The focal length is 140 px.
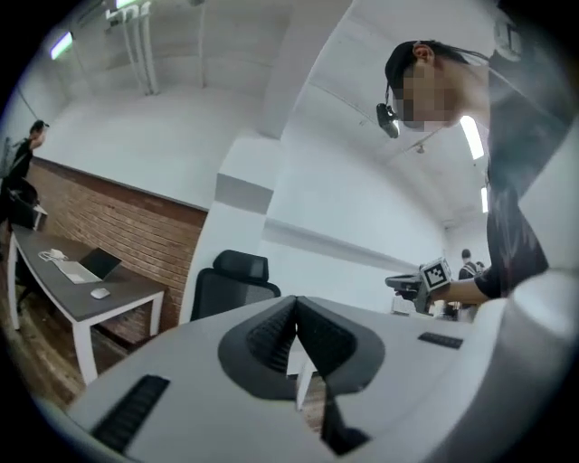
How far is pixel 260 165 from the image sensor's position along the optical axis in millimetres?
791

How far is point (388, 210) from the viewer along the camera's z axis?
5.272 feet

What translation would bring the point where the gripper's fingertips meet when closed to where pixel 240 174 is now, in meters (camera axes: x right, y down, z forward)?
(-0.302, -0.382, 0.615)

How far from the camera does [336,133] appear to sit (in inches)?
59.24

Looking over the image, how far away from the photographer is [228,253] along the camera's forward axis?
79.6 cm

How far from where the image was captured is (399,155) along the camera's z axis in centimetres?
168.8

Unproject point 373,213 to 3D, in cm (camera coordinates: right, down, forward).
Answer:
(93.8, -19.7, 142.4)

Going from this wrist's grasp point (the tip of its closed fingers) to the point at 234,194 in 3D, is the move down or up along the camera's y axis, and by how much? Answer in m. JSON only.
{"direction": "up", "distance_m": 0.280}

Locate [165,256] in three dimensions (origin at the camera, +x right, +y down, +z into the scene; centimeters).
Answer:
(-99.4, 20.1, 84.1)

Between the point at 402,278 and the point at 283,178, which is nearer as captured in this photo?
the point at 402,278

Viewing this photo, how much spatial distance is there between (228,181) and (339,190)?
107.2cm

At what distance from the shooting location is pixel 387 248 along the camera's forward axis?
1.495 m

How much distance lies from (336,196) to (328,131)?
0.958 metres

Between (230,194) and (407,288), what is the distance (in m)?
0.961

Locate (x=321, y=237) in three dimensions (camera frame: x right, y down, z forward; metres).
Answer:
(0.242, 0.051, 1.074)

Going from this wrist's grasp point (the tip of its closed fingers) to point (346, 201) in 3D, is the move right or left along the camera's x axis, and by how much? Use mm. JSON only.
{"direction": "right", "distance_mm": 524}

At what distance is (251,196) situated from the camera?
83.5cm

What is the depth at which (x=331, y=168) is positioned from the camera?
1.351m

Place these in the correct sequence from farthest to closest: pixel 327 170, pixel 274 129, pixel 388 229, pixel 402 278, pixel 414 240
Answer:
pixel 414 240, pixel 388 229, pixel 327 170, pixel 274 129, pixel 402 278

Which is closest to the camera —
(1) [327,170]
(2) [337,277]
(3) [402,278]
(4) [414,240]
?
(3) [402,278]

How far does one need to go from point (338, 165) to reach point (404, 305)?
2054 millimetres

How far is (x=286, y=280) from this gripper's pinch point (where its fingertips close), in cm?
90.2

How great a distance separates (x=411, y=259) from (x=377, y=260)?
1091 mm

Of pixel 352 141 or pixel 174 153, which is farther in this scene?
pixel 352 141

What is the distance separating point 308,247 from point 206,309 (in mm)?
813

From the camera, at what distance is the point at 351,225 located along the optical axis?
1.244 m

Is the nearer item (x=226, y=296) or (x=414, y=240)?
(x=226, y=296)
